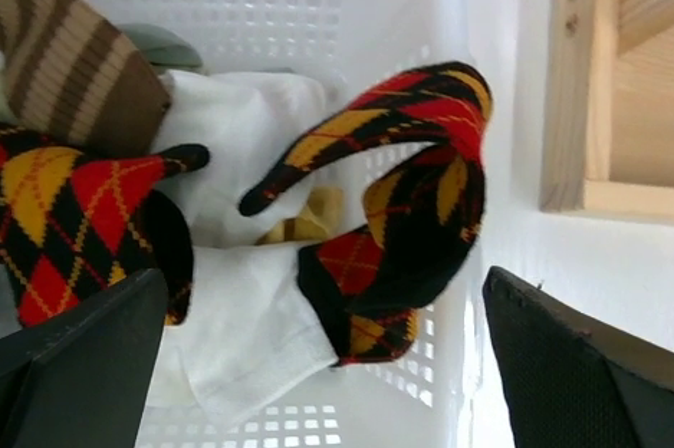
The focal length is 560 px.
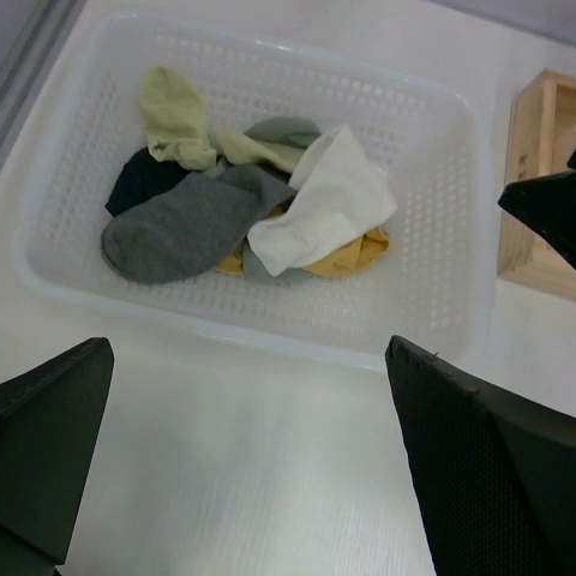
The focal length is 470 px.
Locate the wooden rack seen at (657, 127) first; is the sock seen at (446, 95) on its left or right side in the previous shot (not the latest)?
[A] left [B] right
A
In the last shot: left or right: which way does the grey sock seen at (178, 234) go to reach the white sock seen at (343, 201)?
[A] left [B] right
B
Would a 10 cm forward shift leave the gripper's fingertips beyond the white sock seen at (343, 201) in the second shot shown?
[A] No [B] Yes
A
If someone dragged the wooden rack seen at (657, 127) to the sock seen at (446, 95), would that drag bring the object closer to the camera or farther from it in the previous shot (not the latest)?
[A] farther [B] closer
B
